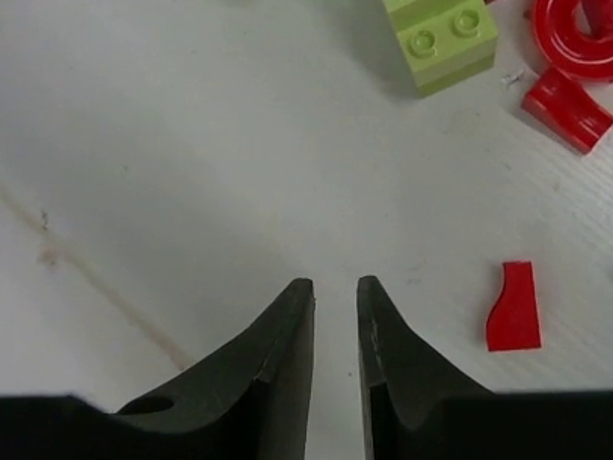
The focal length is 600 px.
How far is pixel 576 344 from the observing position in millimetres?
221

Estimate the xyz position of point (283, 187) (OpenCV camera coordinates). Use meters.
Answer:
(-0.009, -0.018, 0.252)

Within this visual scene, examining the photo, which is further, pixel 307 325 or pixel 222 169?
pixel 222 169

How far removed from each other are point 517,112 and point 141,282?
174 mm

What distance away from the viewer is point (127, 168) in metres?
0.271

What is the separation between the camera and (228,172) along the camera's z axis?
258 millimetres

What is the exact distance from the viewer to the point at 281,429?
0.091 m

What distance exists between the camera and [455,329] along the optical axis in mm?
233

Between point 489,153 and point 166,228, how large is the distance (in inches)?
5.53

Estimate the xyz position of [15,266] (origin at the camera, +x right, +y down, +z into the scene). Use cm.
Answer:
(-13.2, 1.6, 28.4)

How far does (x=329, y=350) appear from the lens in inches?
9.71

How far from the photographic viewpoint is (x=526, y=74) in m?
0.226

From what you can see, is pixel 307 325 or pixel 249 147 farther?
pixel 249 147

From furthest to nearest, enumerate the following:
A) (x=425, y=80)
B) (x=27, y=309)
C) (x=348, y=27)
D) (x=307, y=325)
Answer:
(x=27, y=309), (x=348, y=27), (x=425, y=80), (x=307, y=325)

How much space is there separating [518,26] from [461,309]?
0.375ft

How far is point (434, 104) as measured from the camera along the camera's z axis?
0.235 metres

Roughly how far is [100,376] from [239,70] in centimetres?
14.7

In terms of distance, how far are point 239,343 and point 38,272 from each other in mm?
209

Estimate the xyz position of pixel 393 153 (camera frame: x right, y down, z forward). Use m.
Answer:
(0.035, -0.031, 0.240)

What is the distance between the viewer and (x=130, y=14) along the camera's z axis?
0.271 m

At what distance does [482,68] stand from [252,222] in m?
0.112

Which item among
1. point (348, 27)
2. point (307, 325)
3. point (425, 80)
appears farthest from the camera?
point (348, 27)

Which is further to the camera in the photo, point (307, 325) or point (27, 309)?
point (27, 309)
